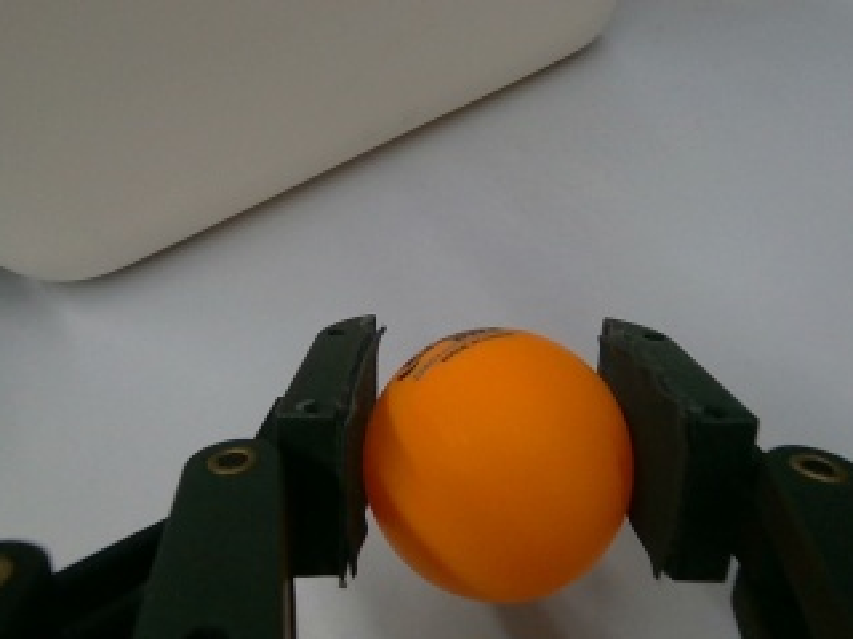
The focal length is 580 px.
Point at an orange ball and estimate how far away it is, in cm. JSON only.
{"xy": [497, 461], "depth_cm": 6.7}
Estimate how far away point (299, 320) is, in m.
0.168
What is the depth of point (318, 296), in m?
0.172
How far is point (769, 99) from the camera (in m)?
0.208
